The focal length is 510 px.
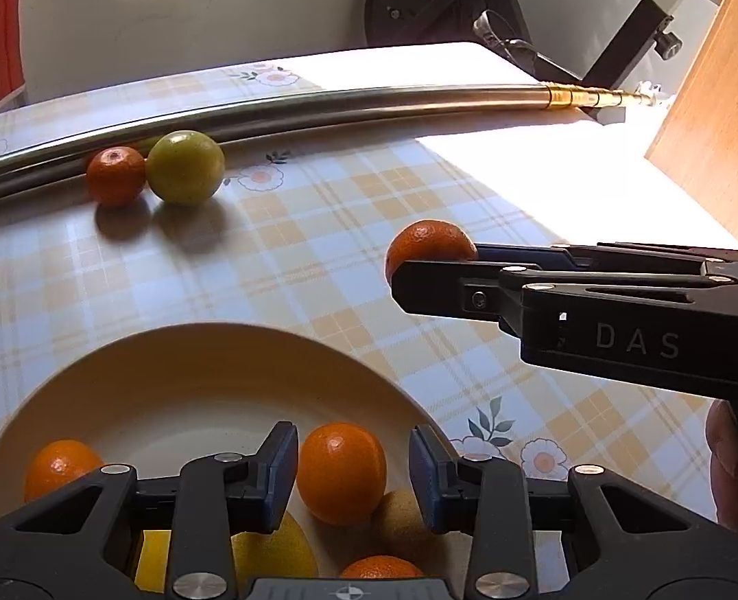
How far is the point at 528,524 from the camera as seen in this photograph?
7.6 cm

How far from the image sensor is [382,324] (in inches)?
10.47

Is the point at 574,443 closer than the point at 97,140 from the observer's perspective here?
Yes

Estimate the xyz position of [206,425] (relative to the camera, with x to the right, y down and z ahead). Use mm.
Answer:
(-67, 52, 202)

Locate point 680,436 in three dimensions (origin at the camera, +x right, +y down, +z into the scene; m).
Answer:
(0.181, 0.077, 0.250)

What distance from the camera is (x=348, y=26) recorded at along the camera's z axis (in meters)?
1.483

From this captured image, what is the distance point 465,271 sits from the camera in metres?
0.164

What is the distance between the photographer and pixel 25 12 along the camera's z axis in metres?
0.899

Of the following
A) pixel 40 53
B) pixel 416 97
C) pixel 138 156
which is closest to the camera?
pixel 138 156

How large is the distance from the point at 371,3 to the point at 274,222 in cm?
130.2

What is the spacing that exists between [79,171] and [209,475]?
0.279 m

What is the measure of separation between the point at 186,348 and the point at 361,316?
0.095 meters

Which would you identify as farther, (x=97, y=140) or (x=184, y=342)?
(x=97, y=140)

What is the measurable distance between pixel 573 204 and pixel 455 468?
331 millimetres

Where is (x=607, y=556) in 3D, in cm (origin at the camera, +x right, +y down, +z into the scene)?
(3.5, 3.7, 6.3)

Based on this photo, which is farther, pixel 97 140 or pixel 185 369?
pixel 97 140

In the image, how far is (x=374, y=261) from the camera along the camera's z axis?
0.973ft

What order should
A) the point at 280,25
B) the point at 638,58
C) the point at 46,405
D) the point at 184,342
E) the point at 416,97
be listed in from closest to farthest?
the point at 46,405
the point at 184,342
the point at 416,97
the point at 638,58
the point at 280,25

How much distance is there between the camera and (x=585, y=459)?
0.231 metres

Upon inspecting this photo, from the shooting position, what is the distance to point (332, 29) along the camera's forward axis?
1469mm

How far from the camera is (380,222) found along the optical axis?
1.053ft

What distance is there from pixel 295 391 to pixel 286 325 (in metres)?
0.046

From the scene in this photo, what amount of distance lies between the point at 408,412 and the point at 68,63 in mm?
1365
